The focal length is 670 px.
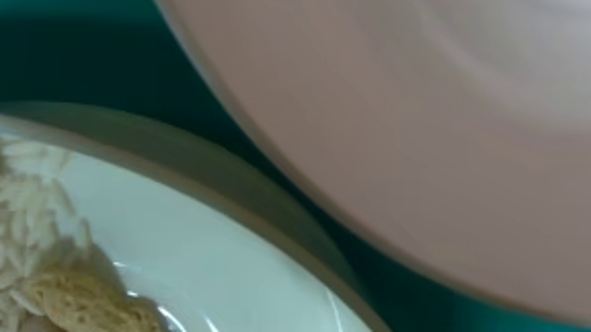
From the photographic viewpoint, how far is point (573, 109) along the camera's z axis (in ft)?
0.326

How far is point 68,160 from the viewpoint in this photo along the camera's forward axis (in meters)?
0.114

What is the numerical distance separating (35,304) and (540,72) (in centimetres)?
9.1

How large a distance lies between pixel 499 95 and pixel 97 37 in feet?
0.204

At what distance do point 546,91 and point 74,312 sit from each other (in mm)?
85

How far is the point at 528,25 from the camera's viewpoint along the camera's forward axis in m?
0.101

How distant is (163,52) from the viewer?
0.365 ft

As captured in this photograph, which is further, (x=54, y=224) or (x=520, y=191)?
(x=54, y=224)

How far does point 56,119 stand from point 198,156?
22mm

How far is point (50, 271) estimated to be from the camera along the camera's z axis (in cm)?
11.8

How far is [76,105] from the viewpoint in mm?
115

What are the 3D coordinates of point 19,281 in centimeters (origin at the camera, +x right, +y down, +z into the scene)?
(-4.4, 1.9, 11.8)

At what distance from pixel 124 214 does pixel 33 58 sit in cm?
2.7

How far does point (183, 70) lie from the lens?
112mm

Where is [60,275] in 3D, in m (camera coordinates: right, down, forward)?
(-0.038, 0.018, 0.118)

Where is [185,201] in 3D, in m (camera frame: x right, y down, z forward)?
(-0.017, 0.006, 0.113)

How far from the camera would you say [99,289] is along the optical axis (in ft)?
0.389

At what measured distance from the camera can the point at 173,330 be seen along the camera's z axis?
124 millimetres

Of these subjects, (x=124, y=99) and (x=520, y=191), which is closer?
(x=520, y=191)

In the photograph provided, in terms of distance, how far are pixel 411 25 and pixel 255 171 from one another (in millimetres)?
35
